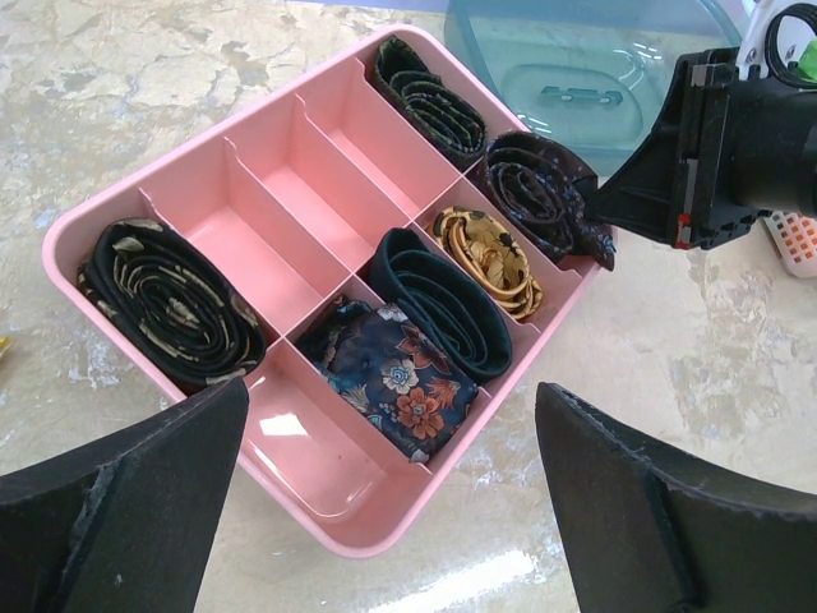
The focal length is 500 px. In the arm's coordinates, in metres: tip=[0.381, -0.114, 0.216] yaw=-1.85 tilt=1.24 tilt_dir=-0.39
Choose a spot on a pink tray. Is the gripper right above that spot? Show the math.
Pink tray: pixel (239, 190)
Where the gripper would land: (308, 457)
Offset right in the picture ≈ -0.065 m
Offset up in the picture ≈ 0.171 m
Picture right, in the arm's axes = (cos(yaw), sin(yaw)) = (cos(-1.85), sin(-1.85)) = (-0.276, -0.961)
Picture up, in the arm's axes = (-sin(yaw), cos(yaw)) = (0.961, -0.276)
Move = offset right * picture right + offset up * picture up = -0.065 * (-0.276, -0.961) + 0.171 * (0.961, -0.276) = (0.182, 0.015) m
Target = tip + move = (0.381, -0.114) + (0.182, 0.015) = (0.563, -0.099) m
Distance to move = sqrt(0.182^2 + 0.015^2) = 0.183 m
Lined up (within 0.02 m)? 0.183 >= 0.02, so no
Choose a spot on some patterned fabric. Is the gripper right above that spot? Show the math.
Patterned fabric: pixel (146, 277)
Where the gripper would land: (308, 457)
Offset right in the picture ≈ -0.104 m
Offset up in the picture ≈ 0.088 m
Picture right, in the arm's axes = (cos(yaw), sin(yaw)) = (cos(-1.85), sin(-1.85)) = (-0.276, -0.961)
Picture up, in the arm's axes = (-sin(yaw), cos(yaw)) = (0.961, -0.276)
Move = offset right * picture right + offset up * picture up = -0.104 * (-0.276, -0.961) + 0.088 * (0.961, -0.276) = (0.113, 0.076) m
Target = tip + move = (0.381, -0.114) + (0.113, 0.076) = (0.494, -0.038) m
Distance to move = sqrt(0.113^2 + 0.076^2) = 0.136 m
Lined up (within 0.02 m)? 0.136 >= 0.02, so no
